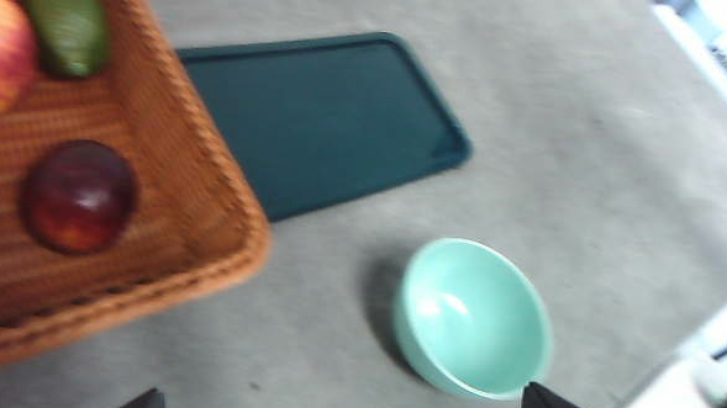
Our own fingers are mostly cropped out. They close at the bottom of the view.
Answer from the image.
Input: how far left or right do the fingers have to go to be in line with the wicker basket at x=194, y=179
A. left by 10.1 cm
B. right by 10.1 cm
Output: A
Input: How much space is there between your fingertips and the plum at x=79, y=197?
A. 4.8 cm
B. 24.2 cm
C. 8.3 cm
D. 14.2 cm
Output: B
